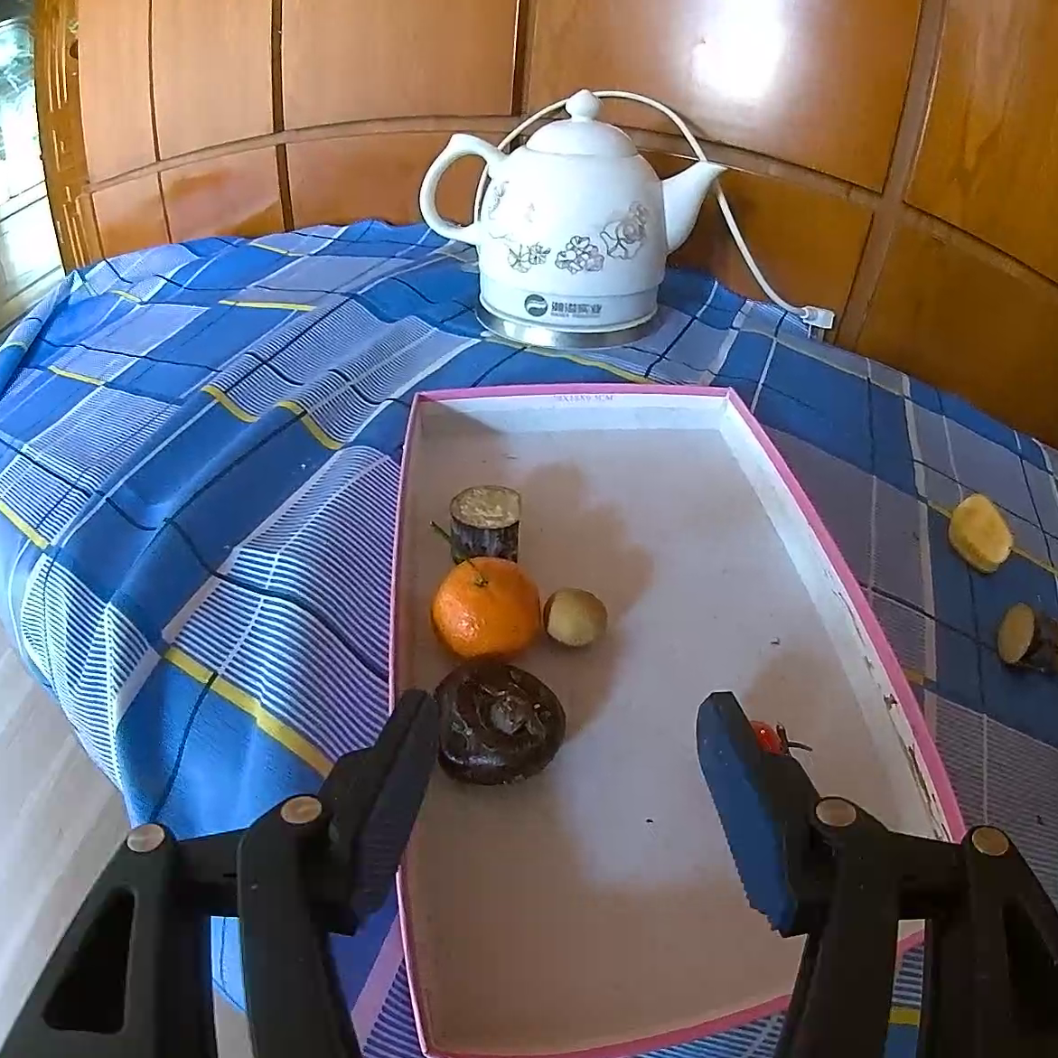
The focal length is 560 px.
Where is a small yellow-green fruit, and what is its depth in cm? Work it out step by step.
Position in the image: (577, 616)
Opposite edges: (543, 617), (607, 617)
Apparent size = 607 − 543 = 64 px
Physical size ≈ 2.4 cm
Distance from the camera = focal length × physical size / apparent size = 560 × 2.4 / 64 = 21.0 cm
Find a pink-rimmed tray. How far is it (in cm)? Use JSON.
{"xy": [577, 918], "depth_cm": 15.0}
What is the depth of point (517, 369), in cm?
36.6
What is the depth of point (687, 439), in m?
0.319
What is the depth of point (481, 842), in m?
0.165
